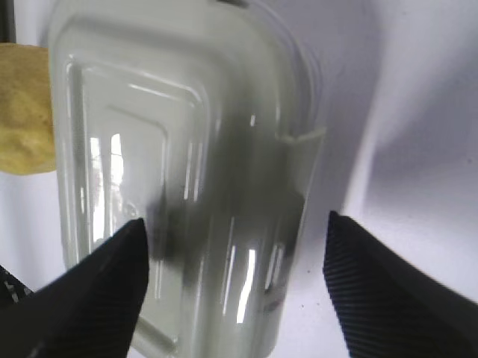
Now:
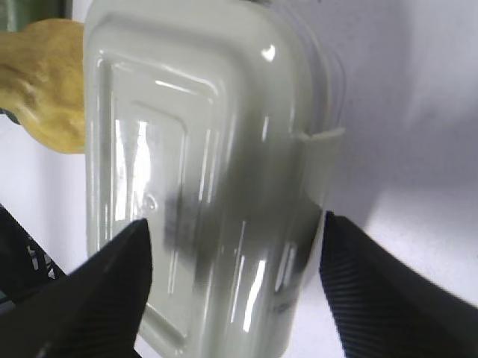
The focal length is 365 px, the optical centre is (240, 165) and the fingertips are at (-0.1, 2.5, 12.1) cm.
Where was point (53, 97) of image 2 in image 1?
[2, 119]
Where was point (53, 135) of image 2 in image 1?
[6, 157]
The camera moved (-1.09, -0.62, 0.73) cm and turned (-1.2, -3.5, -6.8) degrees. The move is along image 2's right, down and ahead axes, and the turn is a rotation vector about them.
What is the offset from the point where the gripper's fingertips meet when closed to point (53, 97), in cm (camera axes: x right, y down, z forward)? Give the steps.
Same point in image 1: (2, 119)
Lens distortion: small
Without the rotation = (2, 119) rotated by (1.2, 3.5, 6.8) degrees = (39, 87)
Parallax in x = 39 - 53 = -14 px
Pixels from centre = 39 - 240 = -201 px
Depth = (focal length * move right - pixels from centre * move ahead) / parallax = (365 * (-1.09) - (-201) * 0.73) / (-14) = (-397.85 - (-146.73)) / (-14) = -251.12 / (-14) = 17.9 cm
Right of the camera = (x - centre x) * depth / focal length = (53 - 240) * 17.9 / 365 = -9.2 cm
Down from the camera = (y - centre y) * depth / focal length = (97 - 165) * 17.9 / 365 = -3.3 cm
From the fingertips = (right, down, depth) - fingertips = (-9.2, -3.3, 17.9) - (-0.1, 2.5, 12.1) = (-9.1, -5.8, 5.8) cm
Between the fingers? no
